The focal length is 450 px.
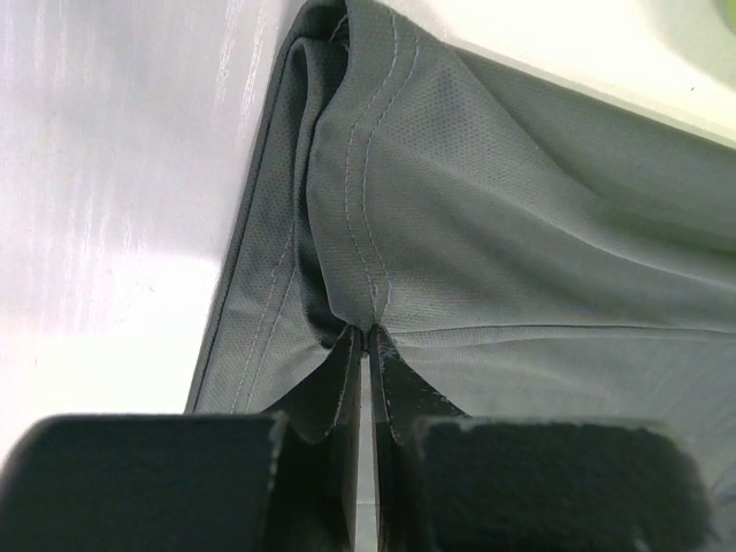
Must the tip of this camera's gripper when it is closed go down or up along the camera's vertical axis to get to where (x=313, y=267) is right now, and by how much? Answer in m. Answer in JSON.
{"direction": "up", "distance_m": 0.022}

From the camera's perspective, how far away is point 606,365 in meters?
0.23

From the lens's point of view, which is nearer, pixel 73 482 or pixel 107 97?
pixel 73 482

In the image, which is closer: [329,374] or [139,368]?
[329,374]

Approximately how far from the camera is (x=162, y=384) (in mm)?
174

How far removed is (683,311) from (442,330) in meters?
0.14

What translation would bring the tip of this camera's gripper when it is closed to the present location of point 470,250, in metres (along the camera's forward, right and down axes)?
(0.026, 0.042, -0.030)

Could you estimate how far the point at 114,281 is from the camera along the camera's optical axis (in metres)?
0.15

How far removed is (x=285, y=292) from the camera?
6.43 inches

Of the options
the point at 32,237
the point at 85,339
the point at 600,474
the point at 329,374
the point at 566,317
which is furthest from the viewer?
the point at 566,317

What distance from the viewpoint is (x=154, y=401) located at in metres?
0.18

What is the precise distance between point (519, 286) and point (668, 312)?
9.4 centimetres

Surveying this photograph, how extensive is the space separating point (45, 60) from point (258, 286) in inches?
3.39

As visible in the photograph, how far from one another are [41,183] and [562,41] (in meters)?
0.16

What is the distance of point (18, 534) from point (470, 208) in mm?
155

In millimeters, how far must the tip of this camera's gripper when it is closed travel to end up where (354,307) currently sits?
21

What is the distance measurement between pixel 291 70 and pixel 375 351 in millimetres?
81

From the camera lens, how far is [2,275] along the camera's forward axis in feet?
0.45

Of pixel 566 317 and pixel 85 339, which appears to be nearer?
pixel 85 339

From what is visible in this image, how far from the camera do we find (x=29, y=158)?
12.1 cm

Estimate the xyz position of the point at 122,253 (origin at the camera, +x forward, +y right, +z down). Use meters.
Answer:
(0.142, -0.078, -0.009)

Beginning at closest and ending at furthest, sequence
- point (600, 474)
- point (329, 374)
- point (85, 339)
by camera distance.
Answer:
point (600, 474) < point (329, 374) < point (85, 339)

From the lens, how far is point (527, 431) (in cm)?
3.2

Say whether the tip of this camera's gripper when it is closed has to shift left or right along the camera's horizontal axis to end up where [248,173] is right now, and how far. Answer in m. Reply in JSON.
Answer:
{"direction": "left", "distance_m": 0.036}

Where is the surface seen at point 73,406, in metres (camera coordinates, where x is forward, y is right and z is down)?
(0.169, -0.112, 0.047)

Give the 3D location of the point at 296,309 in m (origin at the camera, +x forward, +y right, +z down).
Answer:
(0.167, -0.027, 0.010)

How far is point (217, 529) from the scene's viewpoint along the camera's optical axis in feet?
0.09
